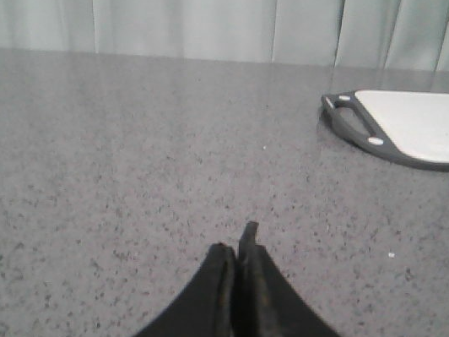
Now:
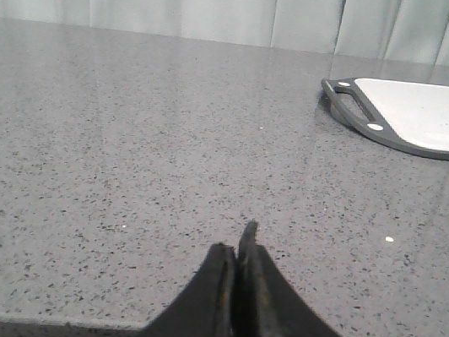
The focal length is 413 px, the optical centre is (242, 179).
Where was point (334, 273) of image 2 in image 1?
[338, 290]
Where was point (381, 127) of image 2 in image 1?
[382, 141]
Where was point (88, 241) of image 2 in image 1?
[102, 269]
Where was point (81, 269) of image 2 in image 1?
[97, 297]
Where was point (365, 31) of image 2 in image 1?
[363, 43]
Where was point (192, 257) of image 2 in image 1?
hidden
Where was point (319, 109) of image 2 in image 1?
[320, 125]
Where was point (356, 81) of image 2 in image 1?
[356, 94]
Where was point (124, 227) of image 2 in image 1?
[136, 254]
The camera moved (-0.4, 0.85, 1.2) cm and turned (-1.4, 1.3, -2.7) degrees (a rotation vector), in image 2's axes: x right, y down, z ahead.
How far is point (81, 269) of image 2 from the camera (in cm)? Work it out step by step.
In image 1: (97, 297)
Lens distortion: small
With the camera's turn undone = (97, 297) rotated by (1.4, -1.3, 2.7) degrees = (82, 280)
Disparity in y = 280 - 269 = 11 px
Pixels from centre = 280 - 179 = 101 px
Depth = (focal length · move down - pixels from centre · move ahead) / disparity = (413 · 0.85 - 101 · 1.2) / 11 = (351.05 - 121.2) / 11 = 229.85 / 11 = 20.9 cm
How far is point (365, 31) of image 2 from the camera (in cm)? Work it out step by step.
In image 1: (363, 43)
Lens distortion: small
With the camera's turn undone = (363, 43) rotated by (1.4, -1.3, 2.7) degrees = (360, 38)
Disparity in y = 38 - 31 = 7 px, too small to triangulate
Depth ≈ 72.6 cm
